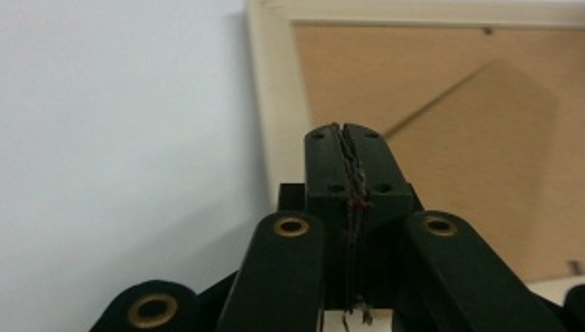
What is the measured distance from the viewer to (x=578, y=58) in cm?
25.3

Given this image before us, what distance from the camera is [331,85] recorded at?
0.712 feet

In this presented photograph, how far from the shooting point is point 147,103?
0.21 metres

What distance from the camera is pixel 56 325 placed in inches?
6.21

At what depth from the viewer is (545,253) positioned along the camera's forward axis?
0.18 metres

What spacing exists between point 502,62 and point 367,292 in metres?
0.21

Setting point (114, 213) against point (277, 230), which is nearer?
point (277, 230)

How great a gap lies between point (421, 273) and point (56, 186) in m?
0.17

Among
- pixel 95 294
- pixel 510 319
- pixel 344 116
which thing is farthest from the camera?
pixel 344 116

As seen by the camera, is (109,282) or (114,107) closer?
(109,282)

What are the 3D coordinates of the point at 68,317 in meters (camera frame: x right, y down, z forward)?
(-0.083, 0.056, 0.160)

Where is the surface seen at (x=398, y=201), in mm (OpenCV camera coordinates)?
(20, 7, 80)

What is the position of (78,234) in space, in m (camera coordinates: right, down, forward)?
(-0.088, 0.028, 0.175)

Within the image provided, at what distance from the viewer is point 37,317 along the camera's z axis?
0.16 metres

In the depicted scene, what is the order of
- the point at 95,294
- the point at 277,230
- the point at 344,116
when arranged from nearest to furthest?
the point at 277,230 < the point at 95,294 < the point at 344,116

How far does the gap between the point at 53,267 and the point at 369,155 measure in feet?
0.46

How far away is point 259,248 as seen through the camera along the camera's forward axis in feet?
0.23

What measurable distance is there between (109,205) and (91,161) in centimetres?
2.5

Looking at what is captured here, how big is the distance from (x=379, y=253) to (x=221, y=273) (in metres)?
0.11

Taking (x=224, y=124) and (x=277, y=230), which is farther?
(x=224, y=124)

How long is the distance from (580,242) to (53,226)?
23.0 cm

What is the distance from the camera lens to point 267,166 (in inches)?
7.94

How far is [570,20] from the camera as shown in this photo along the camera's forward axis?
27.1 centimetres
